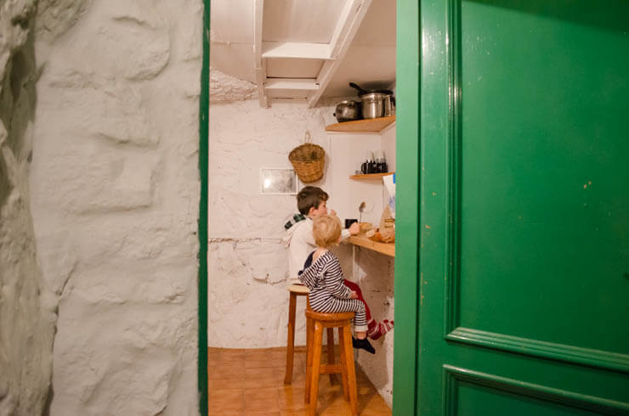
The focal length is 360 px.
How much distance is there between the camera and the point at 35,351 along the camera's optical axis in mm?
521

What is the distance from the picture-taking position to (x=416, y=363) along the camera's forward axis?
103 centimetres

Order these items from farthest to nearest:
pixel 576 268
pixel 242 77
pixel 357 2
pixel 242 77, pixel 357 2, pixel 576 268

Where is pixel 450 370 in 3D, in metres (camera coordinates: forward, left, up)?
(0.97, -0.37, -0.44)

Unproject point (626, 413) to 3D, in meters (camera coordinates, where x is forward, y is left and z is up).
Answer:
(0.80, -0.70, -0.46)

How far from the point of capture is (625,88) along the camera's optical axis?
803mm

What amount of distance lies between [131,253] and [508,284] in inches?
34.5

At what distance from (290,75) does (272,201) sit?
112 centimetres

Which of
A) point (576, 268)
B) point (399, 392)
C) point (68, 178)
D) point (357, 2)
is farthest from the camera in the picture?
point (357, 2)

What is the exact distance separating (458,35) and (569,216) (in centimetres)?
55

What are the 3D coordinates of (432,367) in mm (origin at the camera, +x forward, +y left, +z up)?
(996, -328, -444)

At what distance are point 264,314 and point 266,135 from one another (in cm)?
163

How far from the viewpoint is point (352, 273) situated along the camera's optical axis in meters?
3.18

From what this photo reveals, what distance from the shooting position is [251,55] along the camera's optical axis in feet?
7.75

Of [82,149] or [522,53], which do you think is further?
[522,53]

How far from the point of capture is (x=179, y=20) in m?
0.62

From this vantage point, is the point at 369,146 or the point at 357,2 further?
the point at 369,146

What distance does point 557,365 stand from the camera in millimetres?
866

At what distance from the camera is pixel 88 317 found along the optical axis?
1.90 ft

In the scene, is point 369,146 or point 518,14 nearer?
point 518,14

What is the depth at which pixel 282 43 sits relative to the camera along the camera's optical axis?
218cm

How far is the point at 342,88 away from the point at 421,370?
100 inches

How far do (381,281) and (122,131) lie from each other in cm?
223
